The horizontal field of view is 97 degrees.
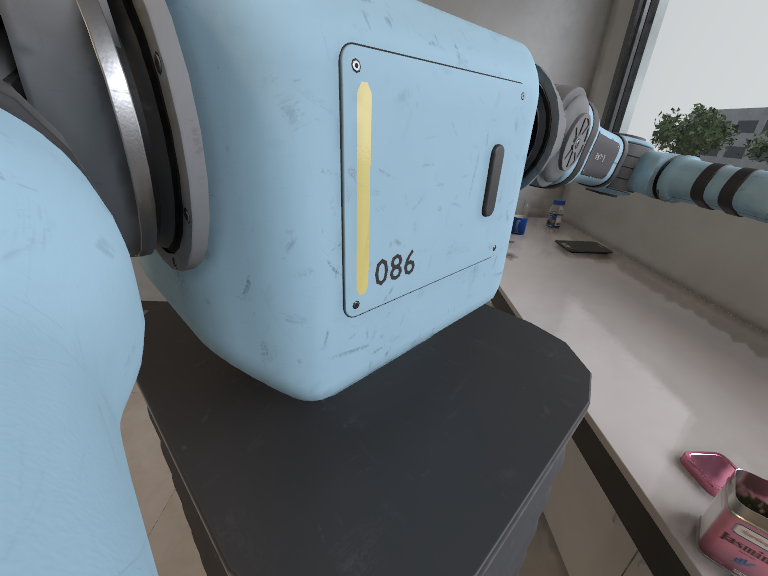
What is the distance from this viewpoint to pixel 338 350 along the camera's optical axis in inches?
7.12

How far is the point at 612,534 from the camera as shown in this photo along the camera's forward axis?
88.2 centimetres

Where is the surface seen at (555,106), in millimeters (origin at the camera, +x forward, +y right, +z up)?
(271, 137, 145)

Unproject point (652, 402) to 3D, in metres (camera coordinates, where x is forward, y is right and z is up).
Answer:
(0.747, 0.591, -0.252)

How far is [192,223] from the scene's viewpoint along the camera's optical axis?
11.2 centimetres

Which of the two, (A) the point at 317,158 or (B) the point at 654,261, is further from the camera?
(B) the point at 654,261

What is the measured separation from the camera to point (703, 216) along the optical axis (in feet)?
4.07

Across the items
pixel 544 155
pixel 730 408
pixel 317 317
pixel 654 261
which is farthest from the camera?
pixel 654 261

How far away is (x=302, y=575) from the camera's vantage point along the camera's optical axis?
15.2 cm

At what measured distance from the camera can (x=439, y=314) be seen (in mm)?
245

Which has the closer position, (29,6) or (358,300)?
(29,6)

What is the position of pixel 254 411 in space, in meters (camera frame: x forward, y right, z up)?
(0.235, -0.090, -0.086)

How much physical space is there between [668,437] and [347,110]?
2.809ft

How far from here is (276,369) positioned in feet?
0.54

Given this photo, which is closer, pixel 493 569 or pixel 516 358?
pixel 493 569

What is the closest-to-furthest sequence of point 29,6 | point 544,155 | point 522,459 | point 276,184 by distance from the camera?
point 29,6
point 276,184
point 522,459
point 544,155

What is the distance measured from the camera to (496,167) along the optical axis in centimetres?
22.4

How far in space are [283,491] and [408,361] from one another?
139 millimetres

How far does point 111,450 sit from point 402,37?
0.570 feet

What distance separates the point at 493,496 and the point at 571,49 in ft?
7.95

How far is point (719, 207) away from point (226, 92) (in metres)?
0.58

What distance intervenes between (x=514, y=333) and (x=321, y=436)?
0.21m

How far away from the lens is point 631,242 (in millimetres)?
1596
